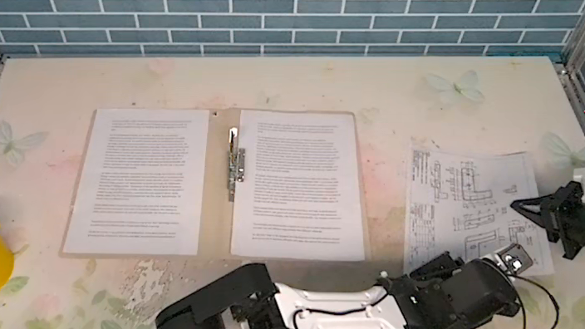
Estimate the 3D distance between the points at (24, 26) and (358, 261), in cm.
79.1
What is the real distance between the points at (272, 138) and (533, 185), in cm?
44.1
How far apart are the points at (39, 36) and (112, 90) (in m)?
0.204
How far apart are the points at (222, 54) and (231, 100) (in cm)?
15.3
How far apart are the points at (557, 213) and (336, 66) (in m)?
0.522
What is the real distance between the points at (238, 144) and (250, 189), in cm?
8.6
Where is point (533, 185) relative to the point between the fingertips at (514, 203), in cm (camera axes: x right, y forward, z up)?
4.1, 2.3, 2.6
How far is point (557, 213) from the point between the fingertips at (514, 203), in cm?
10.6
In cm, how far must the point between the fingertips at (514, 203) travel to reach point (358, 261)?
26.3
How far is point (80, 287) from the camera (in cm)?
92.8
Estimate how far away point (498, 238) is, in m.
0.919
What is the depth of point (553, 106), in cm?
119.2
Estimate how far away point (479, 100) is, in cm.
118.9
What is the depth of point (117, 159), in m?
1.084
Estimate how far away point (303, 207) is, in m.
1.026
